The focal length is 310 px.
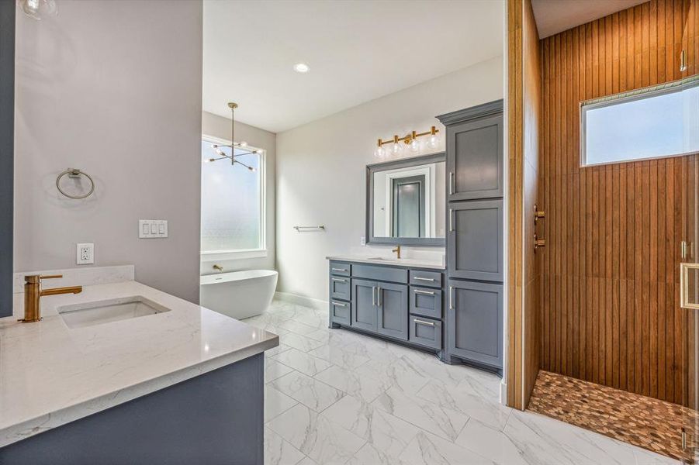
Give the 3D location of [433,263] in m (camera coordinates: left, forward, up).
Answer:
(-0.83, 3.02, -0.30)

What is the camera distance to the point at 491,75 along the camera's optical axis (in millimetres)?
3008

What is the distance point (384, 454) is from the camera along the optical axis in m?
1.60

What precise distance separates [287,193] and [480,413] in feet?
13.2

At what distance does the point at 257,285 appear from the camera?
4.11 metres

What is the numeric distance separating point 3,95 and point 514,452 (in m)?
2.87

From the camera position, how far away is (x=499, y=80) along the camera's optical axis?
2.96 meters

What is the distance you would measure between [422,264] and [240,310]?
244 centimetres

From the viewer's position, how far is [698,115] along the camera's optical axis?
4.07ft

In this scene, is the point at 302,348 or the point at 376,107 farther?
the point at 376,107

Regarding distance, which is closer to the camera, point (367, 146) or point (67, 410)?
point (67, 410)

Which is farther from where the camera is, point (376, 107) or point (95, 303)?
point (376, 107)

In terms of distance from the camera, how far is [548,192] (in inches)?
102

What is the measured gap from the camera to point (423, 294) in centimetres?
287

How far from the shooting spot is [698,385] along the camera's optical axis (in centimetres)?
125

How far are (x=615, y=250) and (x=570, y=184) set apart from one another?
1.95 feet

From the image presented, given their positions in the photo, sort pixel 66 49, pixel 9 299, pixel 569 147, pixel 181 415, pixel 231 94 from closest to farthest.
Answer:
pixel 181 415, pixel 9 299, pixel 66 49, pixel 569 147, pixel 231 94

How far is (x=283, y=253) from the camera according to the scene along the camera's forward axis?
5.05m

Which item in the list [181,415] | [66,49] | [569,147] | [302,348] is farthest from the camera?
[302,348]

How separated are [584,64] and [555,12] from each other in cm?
47

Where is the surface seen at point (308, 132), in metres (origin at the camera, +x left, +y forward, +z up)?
(0.64, 4.74, 1.54)

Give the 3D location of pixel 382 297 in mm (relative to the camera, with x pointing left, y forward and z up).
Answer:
(-347, 3184, -682)

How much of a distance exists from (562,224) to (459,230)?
825 mm
